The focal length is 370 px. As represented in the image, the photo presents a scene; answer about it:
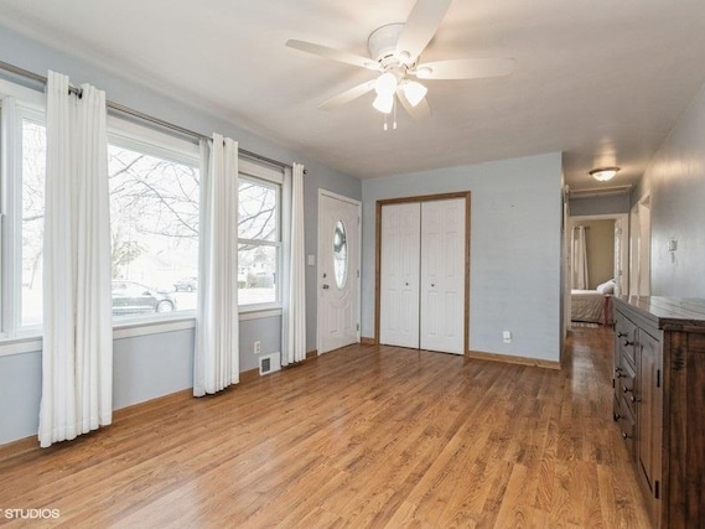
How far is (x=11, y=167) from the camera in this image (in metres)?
2.15

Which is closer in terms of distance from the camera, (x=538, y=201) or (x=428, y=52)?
(x=428, y=52)

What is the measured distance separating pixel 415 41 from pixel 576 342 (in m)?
5.45

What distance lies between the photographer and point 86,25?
208 cm

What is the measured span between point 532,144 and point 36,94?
13.9 feet

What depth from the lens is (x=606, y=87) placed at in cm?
272

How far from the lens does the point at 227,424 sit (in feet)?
8.65

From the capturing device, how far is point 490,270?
4613mm

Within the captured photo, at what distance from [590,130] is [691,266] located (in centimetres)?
153

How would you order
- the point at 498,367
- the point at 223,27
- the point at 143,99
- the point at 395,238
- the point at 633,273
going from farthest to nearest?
the point at 633,273
the point at 395,238
the point at 498,367
the point at 143,99
the point at 223,27

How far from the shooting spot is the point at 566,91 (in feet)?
9.11

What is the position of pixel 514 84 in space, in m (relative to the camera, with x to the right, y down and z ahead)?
(1.18, -1.30, 2.68)

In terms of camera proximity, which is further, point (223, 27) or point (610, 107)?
point (610, 107)

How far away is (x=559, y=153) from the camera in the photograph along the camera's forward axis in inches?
165

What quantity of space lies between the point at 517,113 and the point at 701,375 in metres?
2.48

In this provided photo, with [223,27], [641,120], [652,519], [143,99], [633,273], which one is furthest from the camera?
[633,273]

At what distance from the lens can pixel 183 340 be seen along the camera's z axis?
3112 mm

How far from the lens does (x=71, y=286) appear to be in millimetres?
2266

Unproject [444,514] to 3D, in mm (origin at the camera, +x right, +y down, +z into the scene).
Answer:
(421, 1153, 1694)

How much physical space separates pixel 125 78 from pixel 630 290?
8.05 m

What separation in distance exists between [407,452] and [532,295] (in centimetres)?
286

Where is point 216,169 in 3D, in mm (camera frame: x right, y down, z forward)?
(-1187, -828, 3183)

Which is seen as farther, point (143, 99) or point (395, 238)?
point (395, 238)
